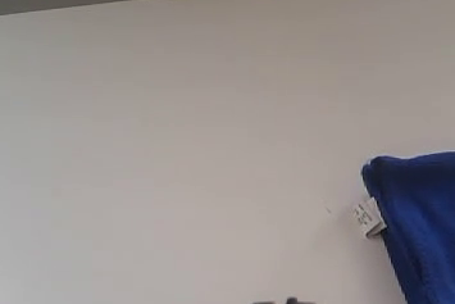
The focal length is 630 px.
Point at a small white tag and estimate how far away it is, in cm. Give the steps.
Pixel: (367, 212)
Endpoints: (362, 201), (376, 235)
Apparent size = √((376 - 362)² + (235 - 201)²) = 37 px
Real size ≈ 2.8 cm
Depth = focal length · real size / apparent size = 630 · 2.8 / 37 = 47.7 cm
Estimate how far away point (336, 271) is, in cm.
44.1
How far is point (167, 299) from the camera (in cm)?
42.7
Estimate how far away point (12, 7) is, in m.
0.926
